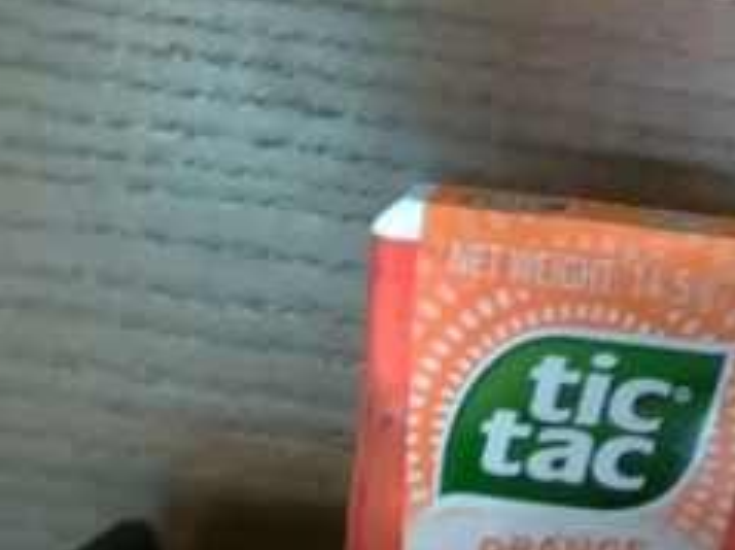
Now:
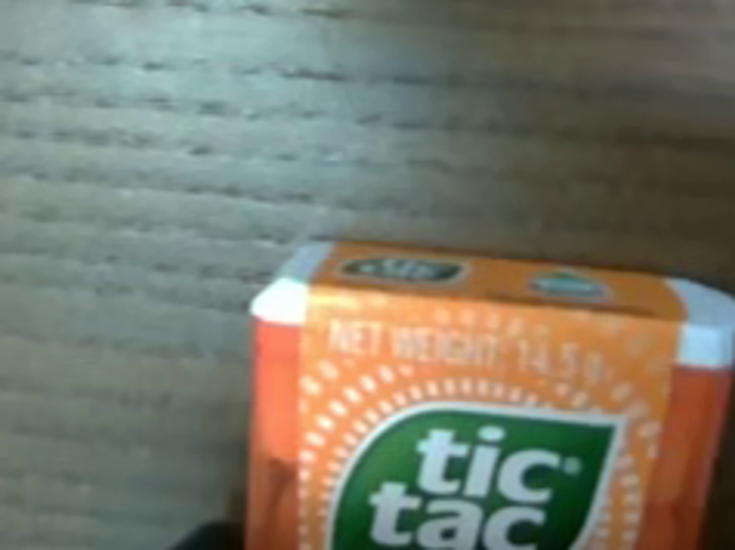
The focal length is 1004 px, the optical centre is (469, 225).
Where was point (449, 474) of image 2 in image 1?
moved
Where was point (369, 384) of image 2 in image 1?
moved
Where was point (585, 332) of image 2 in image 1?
moved
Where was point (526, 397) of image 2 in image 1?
moved
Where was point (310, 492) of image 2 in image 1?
moved
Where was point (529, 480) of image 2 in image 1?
moved
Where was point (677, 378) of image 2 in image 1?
moved
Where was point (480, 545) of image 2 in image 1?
moved
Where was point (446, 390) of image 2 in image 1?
moved
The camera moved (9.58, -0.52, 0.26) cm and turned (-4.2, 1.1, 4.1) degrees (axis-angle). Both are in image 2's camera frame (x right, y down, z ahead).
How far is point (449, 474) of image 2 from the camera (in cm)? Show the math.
In image 1: it moved, so can't triangulate
Depth ≈ 7.7 cm
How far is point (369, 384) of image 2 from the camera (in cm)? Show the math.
In image 1: it moved, so can't triangulate
Depth ≈ 7.5 cm
